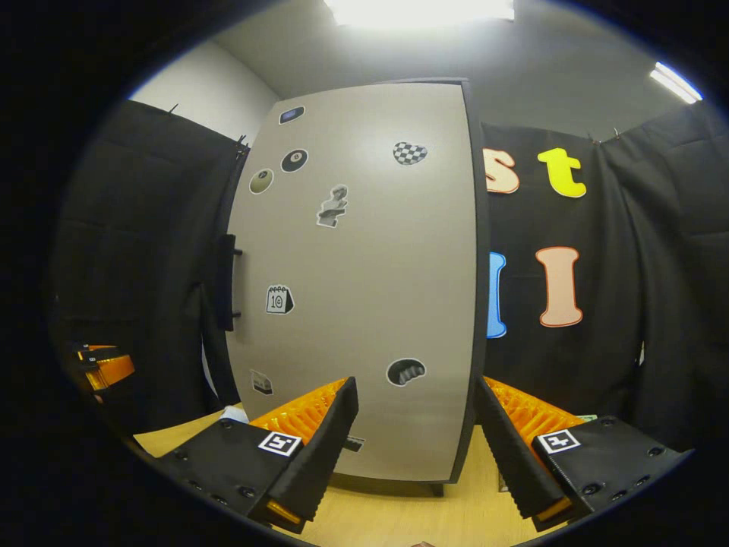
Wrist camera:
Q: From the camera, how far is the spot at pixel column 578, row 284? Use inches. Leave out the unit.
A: 22.5
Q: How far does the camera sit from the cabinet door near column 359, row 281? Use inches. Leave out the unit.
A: 12.1
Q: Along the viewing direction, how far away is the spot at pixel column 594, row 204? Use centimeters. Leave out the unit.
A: 56.8
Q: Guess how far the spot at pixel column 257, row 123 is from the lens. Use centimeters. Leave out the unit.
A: 189.7
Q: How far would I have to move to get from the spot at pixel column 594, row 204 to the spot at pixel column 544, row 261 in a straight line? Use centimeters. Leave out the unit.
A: 37.7
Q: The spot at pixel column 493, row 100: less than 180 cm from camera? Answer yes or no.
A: yes
